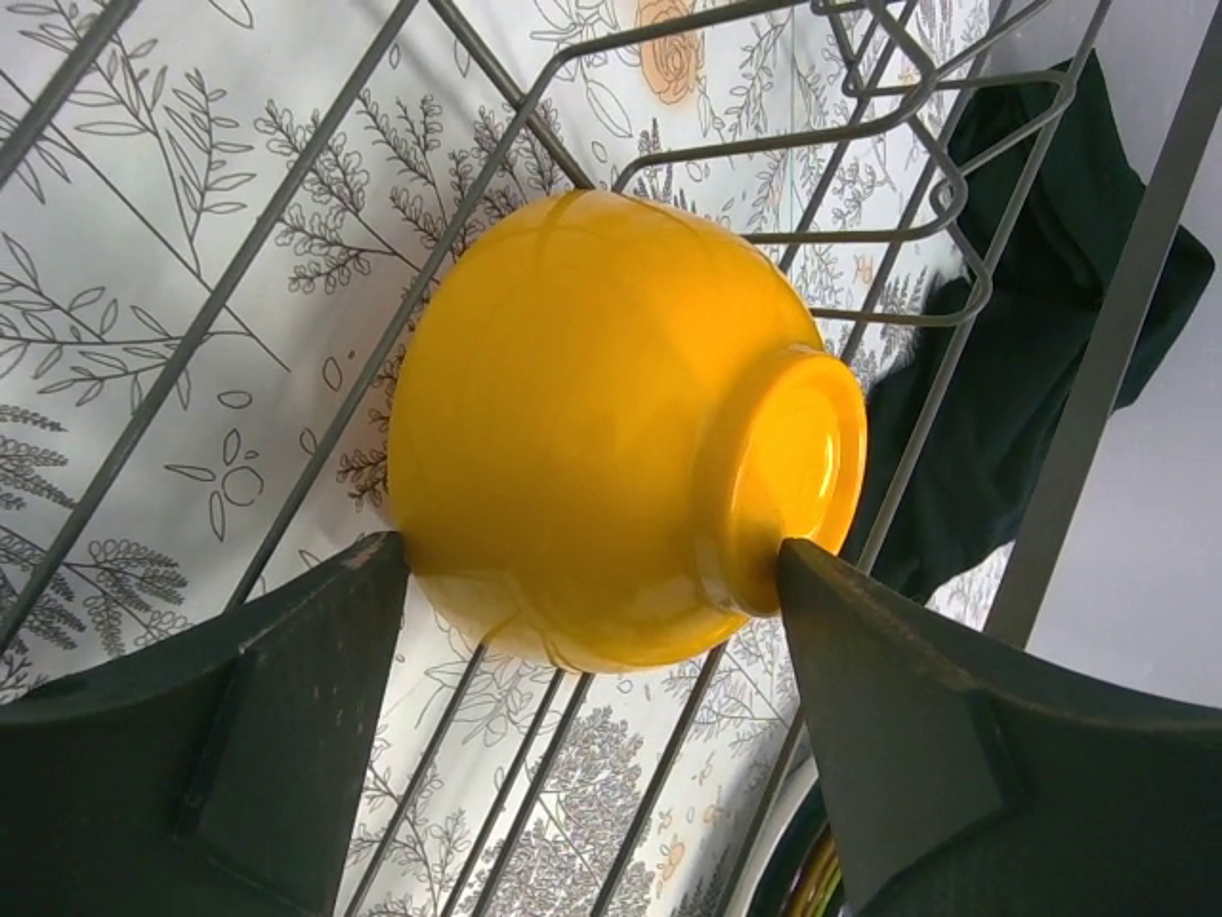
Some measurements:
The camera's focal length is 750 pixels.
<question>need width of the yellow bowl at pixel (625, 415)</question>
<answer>92 millimetres.</answer>
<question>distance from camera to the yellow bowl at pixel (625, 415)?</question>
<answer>118 millimetres.</answer>
